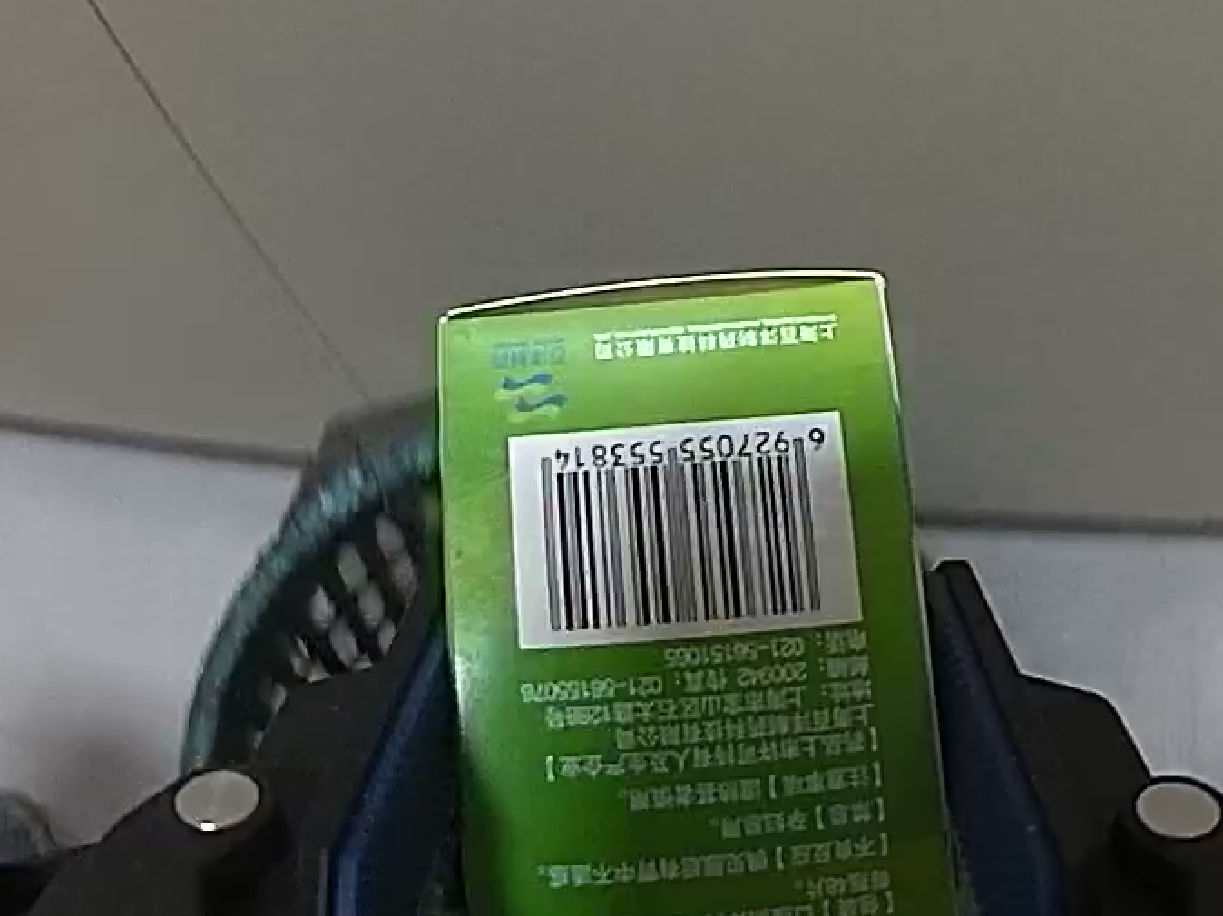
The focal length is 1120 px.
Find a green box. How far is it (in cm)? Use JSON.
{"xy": [677, 506], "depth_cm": 10.8}
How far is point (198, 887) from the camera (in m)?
0.066
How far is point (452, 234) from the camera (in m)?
0.329
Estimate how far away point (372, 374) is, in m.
0.433
